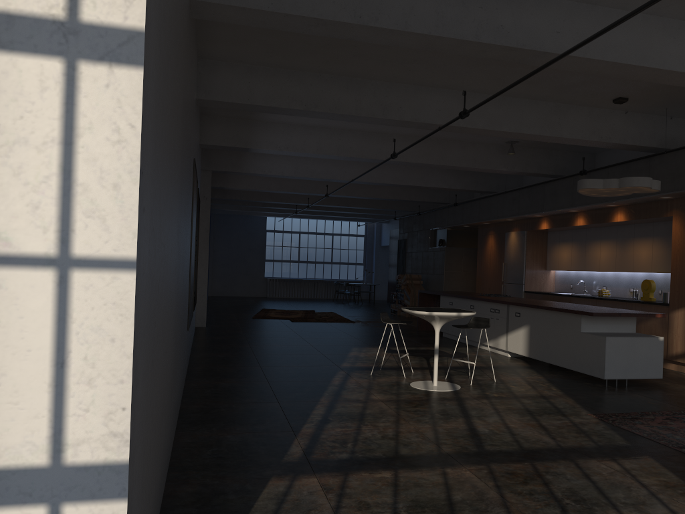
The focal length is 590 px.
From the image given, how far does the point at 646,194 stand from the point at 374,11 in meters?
6.18

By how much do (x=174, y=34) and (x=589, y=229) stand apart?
10.8m

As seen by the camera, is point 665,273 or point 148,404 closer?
point 148,404

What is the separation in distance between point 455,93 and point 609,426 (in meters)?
4.89

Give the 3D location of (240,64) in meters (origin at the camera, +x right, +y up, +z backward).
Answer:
(-1.62, 2.61, -7.53)

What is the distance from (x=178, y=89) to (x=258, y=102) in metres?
4.12

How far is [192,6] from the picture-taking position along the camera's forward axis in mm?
4740

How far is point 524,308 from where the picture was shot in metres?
9.62

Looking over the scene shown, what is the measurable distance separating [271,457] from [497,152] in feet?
28.9

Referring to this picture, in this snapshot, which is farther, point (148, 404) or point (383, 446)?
point (383, 446)

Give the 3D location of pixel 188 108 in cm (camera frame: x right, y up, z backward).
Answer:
(-160, 144, -529)

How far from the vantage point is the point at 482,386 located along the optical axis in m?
7.43

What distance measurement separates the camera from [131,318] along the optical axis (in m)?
1.82

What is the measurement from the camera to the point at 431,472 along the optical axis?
4.19 metres

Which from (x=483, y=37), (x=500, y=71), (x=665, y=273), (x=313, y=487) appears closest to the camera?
(x=313, y=487)

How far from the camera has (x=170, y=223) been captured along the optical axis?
10.9 feet

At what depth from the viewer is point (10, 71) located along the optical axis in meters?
1.73

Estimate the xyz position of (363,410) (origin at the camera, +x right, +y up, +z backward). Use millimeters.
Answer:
(-40, -1409, -5937)

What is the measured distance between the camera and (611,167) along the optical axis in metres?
10.1

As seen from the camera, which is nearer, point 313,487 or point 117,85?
point 117,85

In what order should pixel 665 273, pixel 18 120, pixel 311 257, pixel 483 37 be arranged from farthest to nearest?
pixel 311 257 → pixel 665 273 → pixel 483 37 → pixel 18 120

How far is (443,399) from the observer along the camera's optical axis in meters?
6.60

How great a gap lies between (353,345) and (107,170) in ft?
30.7
